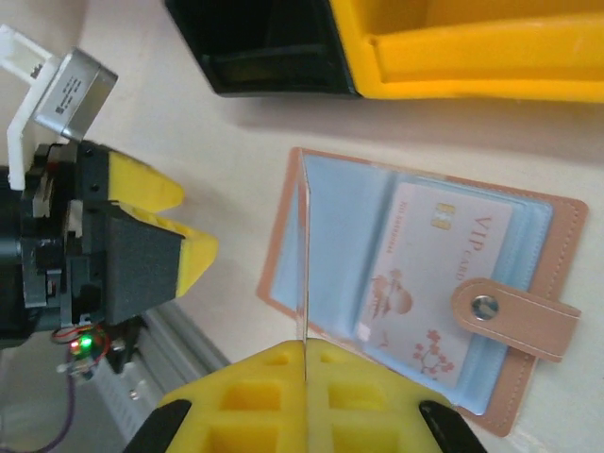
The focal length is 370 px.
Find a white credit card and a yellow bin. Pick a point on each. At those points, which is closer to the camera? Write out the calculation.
White credit card: pixel (444, 236), depth ≈ 17.4 cm
Yellow bin: pixel (521, 49), depth ≈ 12.7 cm
Comparison: 12.7 < 17.4
Closer to the camera: yellow bin
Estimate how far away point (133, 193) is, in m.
0.287
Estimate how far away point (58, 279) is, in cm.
18.9
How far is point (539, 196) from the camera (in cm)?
15.4
